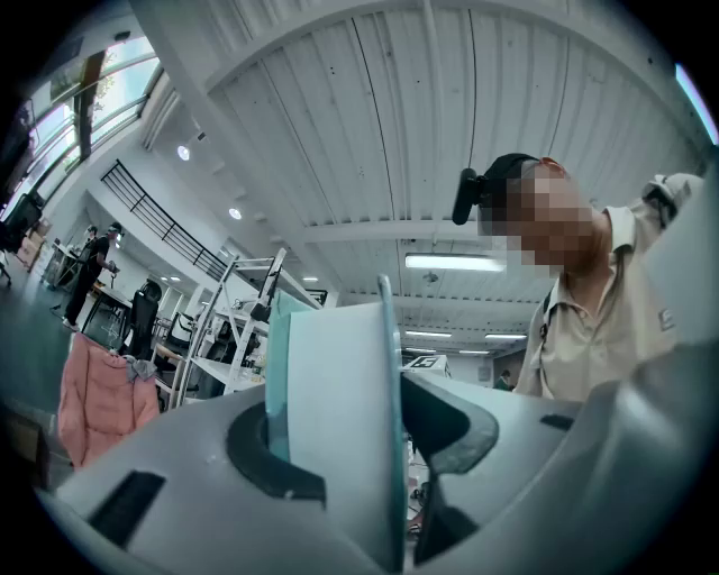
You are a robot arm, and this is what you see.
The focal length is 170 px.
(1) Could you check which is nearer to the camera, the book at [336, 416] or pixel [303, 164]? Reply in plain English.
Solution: Looking at the book at [336, 416] and pixel [303, 164], what sits nearer the lens is the book at [336, 416].
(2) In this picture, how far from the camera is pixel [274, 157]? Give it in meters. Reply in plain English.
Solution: Pixel [274, 157] sits 1.46 m from the camera.
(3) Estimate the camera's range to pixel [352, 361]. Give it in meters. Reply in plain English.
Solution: The camera sees pixel [352, 361] at a depth of 0.08 m.
